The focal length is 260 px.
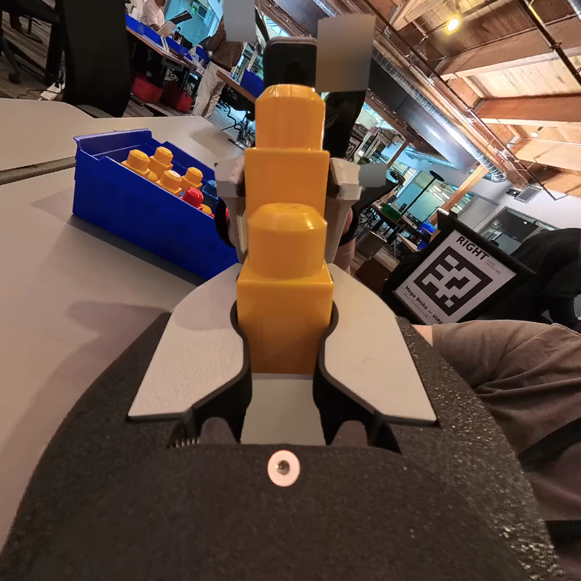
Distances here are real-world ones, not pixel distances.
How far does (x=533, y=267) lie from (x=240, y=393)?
69.14 inches

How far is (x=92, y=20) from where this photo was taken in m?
0.919

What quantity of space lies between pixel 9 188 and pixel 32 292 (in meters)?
0.181

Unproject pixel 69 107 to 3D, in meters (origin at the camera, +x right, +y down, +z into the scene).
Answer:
(-0.501, -0.416, 0.577)

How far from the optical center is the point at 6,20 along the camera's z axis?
2.742m

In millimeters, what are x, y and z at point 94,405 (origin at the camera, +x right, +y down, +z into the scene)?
(-47, 27, 63)

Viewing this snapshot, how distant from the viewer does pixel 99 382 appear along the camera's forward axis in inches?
2.69

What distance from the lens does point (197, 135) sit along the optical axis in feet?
4.062

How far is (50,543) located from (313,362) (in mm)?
76

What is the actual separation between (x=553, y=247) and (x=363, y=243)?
126.83 inches

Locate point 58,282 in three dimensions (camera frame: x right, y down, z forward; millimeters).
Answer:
(-240, -9, 269)

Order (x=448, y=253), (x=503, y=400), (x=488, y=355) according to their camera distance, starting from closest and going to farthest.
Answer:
(x=503, y=400) → (x=488, y=355) → (x=448, y=253)

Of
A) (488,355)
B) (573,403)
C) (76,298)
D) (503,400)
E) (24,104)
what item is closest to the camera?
(76,298)

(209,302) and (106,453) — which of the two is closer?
(106,453)

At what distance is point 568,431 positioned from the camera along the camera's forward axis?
0.973ft

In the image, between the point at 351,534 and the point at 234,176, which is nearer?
the point at 351,534

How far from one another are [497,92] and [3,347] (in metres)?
6.894

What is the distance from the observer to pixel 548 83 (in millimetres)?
3718

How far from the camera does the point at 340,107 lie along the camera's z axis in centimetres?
20.7

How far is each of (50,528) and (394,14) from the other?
649.2 cm

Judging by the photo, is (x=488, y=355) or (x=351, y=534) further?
(x=488, y=355)

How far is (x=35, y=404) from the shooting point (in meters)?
0.193

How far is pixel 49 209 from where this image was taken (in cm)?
33.2
